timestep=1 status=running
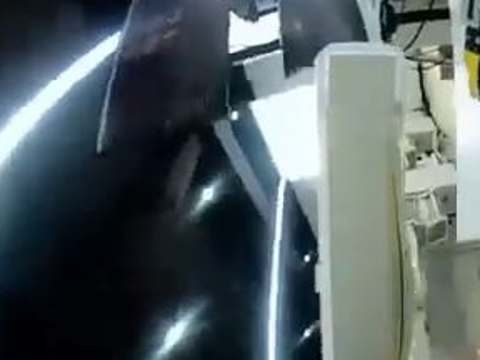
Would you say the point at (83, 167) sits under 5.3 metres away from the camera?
yes
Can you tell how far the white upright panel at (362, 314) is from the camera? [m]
Measured from the camera, the white upright panel at (362, 314) is 0.06 metres away.
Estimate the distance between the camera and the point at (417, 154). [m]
Relative to the camera, the point at (417, 154) sits at a depth of 4.19 metres.
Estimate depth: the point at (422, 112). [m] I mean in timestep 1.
The distance from the camera to the point at (422, 112) is 4.38 metres.
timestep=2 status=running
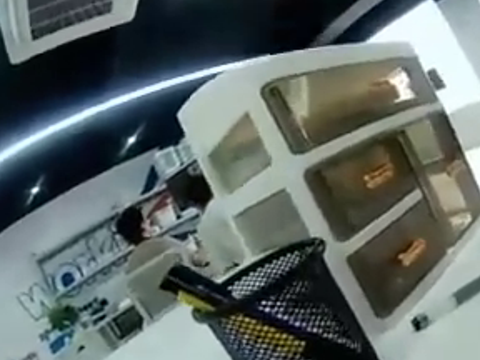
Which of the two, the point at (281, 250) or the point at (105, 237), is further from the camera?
Depth comparison of the point at (281, 250) and the point at (105, 237): the farther is the point at (105, 237).
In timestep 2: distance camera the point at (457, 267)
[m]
The camera sees the point at (457, 267) at a depth of 0.26 metres.
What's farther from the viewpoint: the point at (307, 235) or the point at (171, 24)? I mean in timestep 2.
Of the point at (307, 235) and the point at (171, 24), the camera is farther from the point at (171, 24).
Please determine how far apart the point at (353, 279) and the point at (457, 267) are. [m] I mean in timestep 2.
The direct distance between the point at (353, 279) and the point at (457, 267) works out to 0.11 metres.
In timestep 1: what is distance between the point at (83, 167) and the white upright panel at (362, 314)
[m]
The distance of the point at (83, 167) from the white upright panel at (362, 314) is about 2.68 metres.
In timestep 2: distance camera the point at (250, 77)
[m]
The range from the camera to the point at (250, 77) is 0.26 metres.
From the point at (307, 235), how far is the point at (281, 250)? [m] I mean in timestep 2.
The real-world distance between the point at (307, 235) and the point at (281, 250) is approximately 0.03 metres.
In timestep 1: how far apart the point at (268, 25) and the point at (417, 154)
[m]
Measured in 3D, the distance from the point at (268, 25) to the point at (417, 154) is 2.58 metres.
